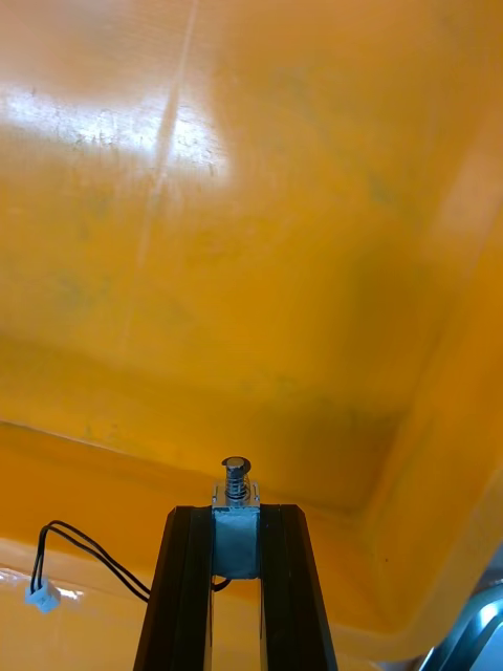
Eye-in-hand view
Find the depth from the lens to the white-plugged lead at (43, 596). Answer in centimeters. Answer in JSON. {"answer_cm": 17.2}
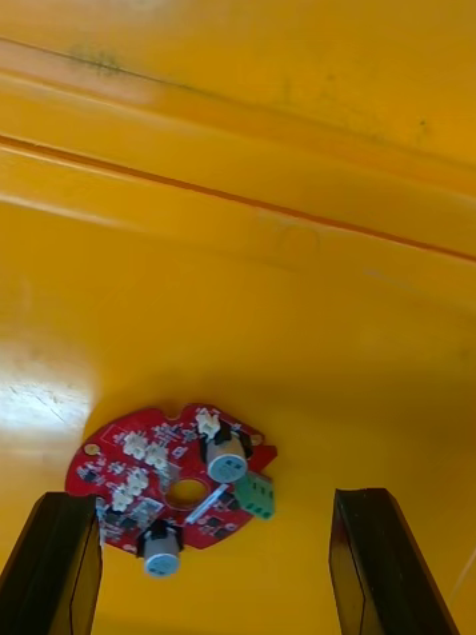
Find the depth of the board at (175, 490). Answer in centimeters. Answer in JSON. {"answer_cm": 24.8}
